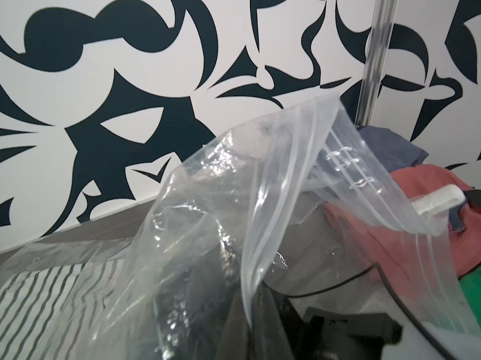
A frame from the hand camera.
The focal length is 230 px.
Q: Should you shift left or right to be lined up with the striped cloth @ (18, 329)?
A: I'd say left.
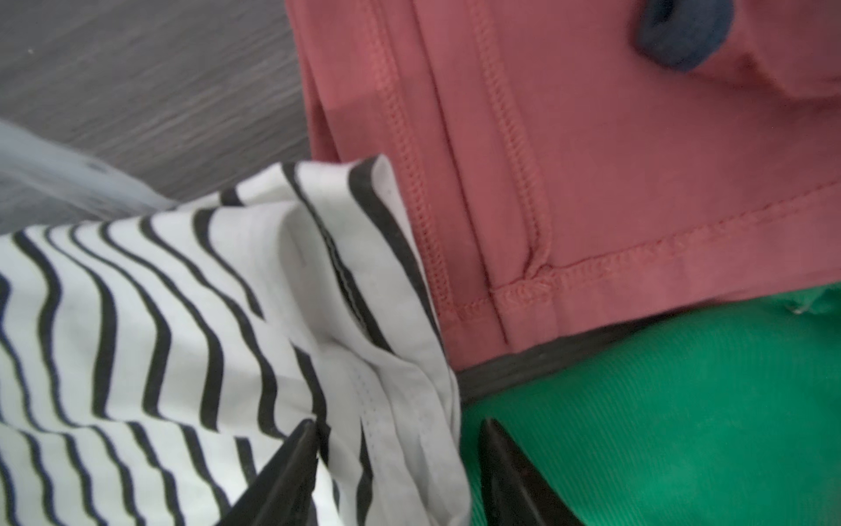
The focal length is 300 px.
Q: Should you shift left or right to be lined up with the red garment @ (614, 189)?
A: I'd say right.
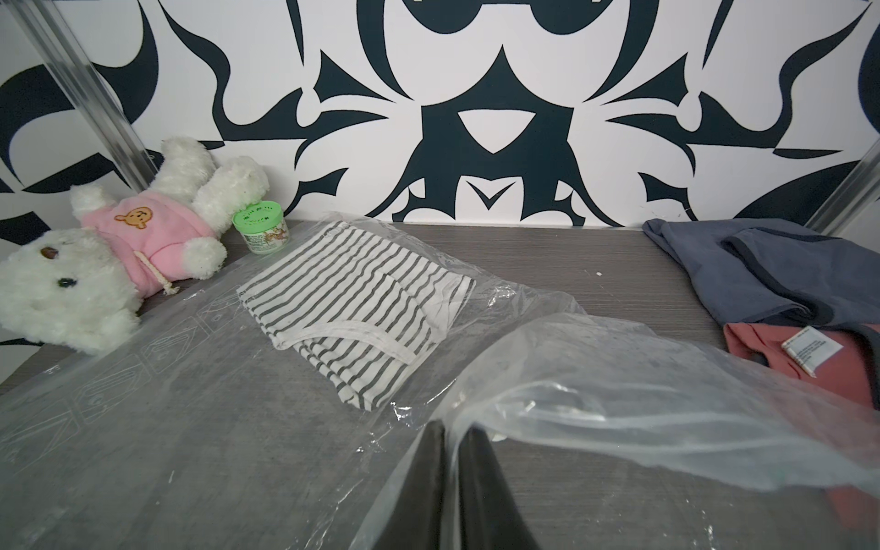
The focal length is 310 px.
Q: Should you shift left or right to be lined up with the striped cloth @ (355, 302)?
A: I'd say left.
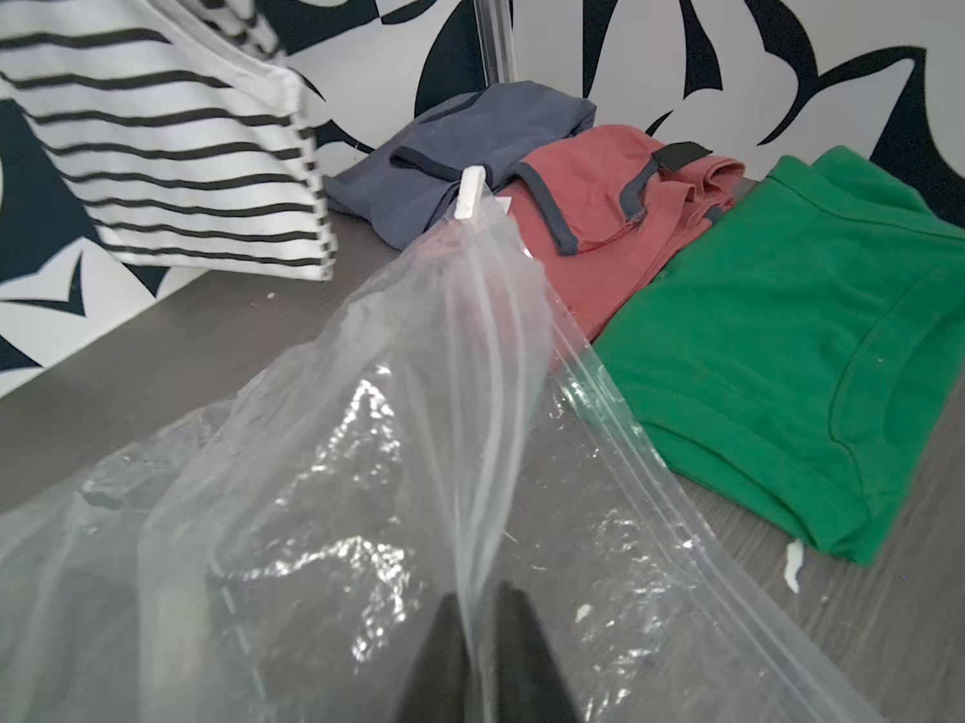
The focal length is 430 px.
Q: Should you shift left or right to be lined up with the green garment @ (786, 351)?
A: I'd say right.
